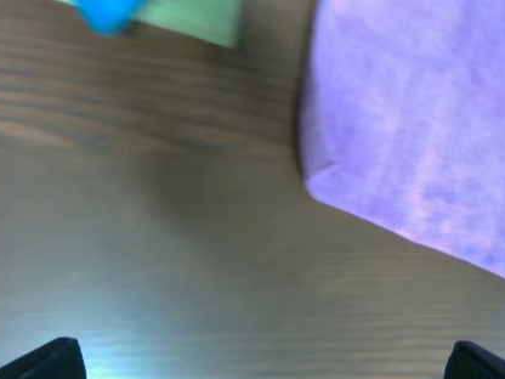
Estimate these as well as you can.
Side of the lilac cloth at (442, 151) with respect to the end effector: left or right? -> To reach the lilac cloth, the hand has to go right.
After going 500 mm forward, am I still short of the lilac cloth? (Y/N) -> N
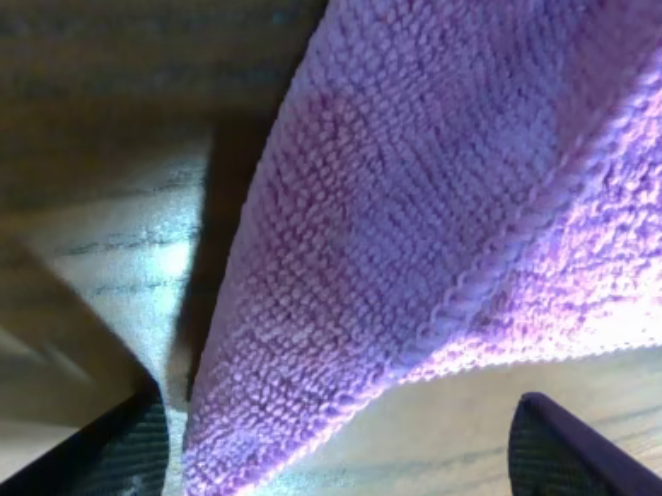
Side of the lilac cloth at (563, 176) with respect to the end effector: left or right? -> To reach the lilac cloth, the hand has to go right.
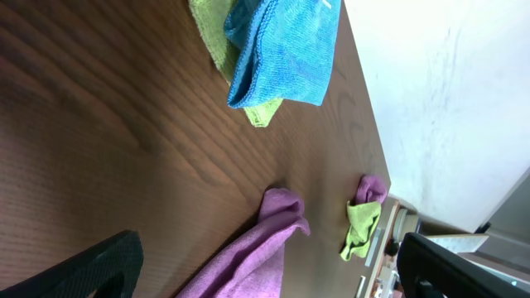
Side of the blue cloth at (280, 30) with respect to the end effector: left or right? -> To reach the blue cloth, the hand has to go right.
